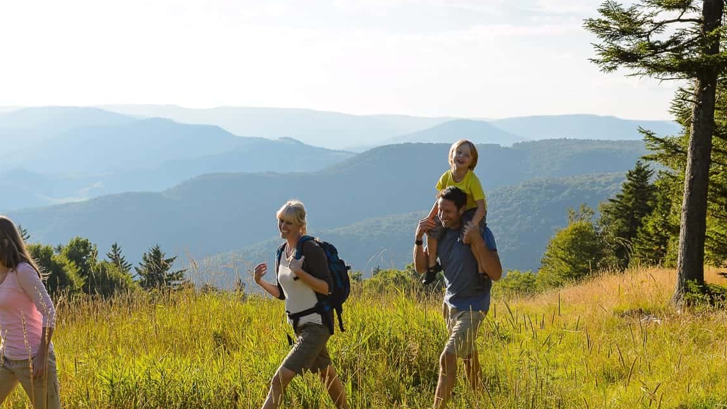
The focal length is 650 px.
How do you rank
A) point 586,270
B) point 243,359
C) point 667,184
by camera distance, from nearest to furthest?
1. point 243,359
2. point 667,184
3. point 586,270

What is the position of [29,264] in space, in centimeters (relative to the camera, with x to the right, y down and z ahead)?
(-197, 35, 379)

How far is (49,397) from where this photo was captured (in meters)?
3.66

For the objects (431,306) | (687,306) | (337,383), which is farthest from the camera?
(687,306)

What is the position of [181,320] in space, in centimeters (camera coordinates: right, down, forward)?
(-196, 125, 693)

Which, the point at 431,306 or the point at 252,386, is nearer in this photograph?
the point at 252,386

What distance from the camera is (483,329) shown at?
6.83m

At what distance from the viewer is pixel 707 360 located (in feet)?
18.5

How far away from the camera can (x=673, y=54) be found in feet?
36.2

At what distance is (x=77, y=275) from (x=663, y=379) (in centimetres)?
5724

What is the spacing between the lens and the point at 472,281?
456cm

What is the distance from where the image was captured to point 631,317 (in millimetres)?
9750

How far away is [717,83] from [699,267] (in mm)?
3937

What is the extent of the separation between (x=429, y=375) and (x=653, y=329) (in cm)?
353

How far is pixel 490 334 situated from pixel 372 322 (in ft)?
4.51

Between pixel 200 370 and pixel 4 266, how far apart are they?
69.6 inches

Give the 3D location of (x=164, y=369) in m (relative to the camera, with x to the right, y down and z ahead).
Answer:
(-1.49, 1.24, 4.83)

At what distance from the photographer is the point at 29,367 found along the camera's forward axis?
3.65m

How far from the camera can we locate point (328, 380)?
4541 millimetres

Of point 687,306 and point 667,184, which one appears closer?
point 687,306

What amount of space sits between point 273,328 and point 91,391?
211 centimetres

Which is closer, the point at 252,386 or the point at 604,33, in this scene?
the point at 252,386

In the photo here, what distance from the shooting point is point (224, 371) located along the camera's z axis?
16.5ft
